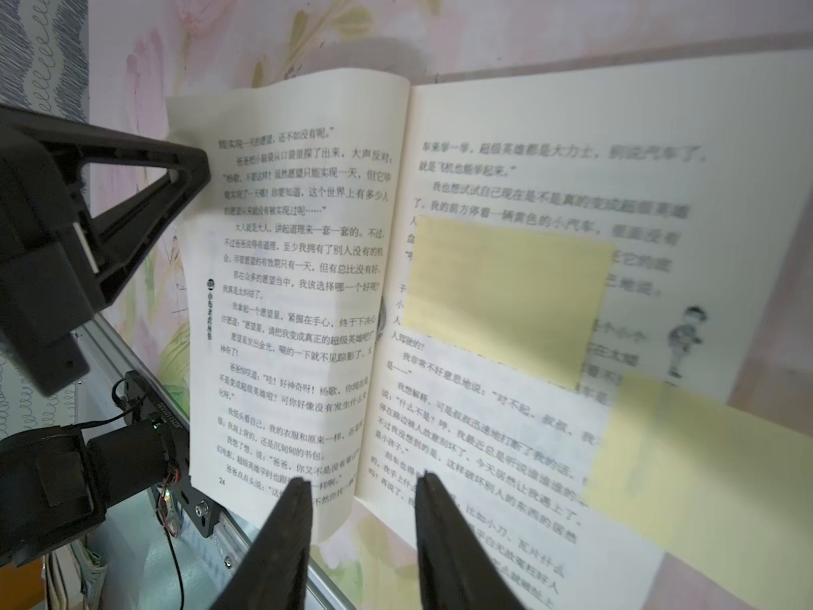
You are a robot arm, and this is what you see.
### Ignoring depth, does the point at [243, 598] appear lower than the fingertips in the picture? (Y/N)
Y

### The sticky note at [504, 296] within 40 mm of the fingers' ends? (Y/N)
N

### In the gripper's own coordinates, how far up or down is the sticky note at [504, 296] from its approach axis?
28 mm up

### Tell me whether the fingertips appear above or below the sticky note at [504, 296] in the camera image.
below

